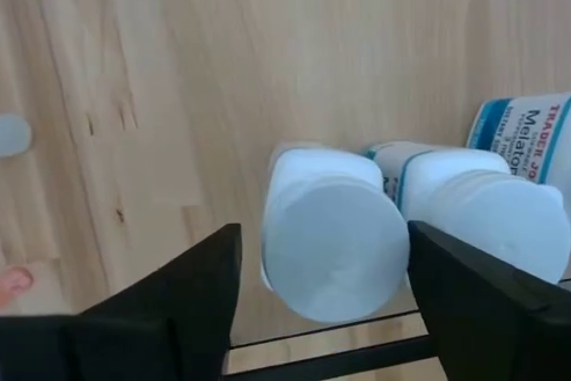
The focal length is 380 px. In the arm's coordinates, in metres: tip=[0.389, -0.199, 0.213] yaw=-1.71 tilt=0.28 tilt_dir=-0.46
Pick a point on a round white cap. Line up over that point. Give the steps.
Round white cap: at (335, 231)
Spot straight below the gripper: (324, 239)
Error right in the picture ≈ 0.000 m
Error up in the picture ≈ 0.005 m
Picture right, in the arm's axes = (cos(yaw), sin(yaw)) = (cos(-1.71), sin(-1.71)) = (-0.139, -0.990)
Picture up, in the arm's axes = (-sin(yaw), cos(yaw)) = (0.990, -0.139)
Move = error right × picture right + error up × picture up = 0.000 × (-0.139, -0.990) + 0.005 × (0.990, -0.139) = (0.005, -0.001) m
New position = tip + move = (0.389, -0.199) + (0.005, -0.001) = (0.394, -0.200) m
Length of the move = √(0.005² + (-0.001)²) = 0.005 m
Lined up before the move (within 0.02 m)? 0.005 < 0.02, so yes
